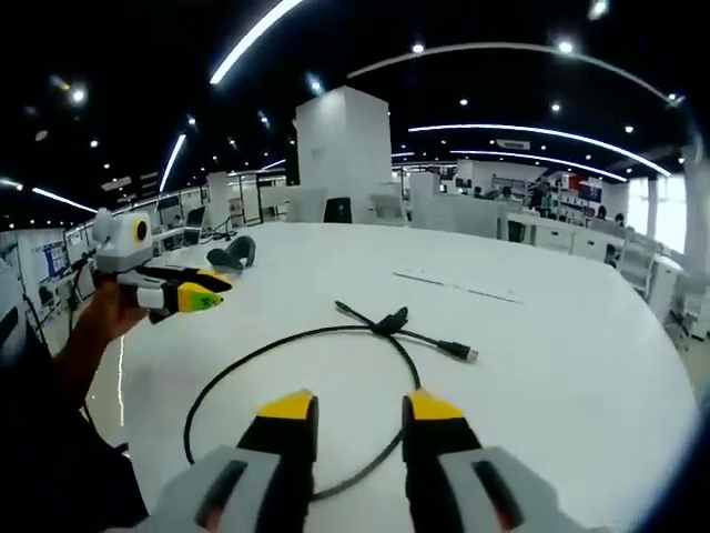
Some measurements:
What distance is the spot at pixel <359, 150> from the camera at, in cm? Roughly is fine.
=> 275 centimeters
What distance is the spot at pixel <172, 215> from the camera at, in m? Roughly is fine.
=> 4.71 meters
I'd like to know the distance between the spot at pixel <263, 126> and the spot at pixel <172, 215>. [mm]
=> 3751 millimeters
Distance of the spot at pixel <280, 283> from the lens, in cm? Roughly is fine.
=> 51 centimeters
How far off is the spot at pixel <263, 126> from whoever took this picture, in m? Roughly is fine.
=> 3.39 meters
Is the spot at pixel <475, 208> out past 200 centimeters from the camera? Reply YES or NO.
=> NO
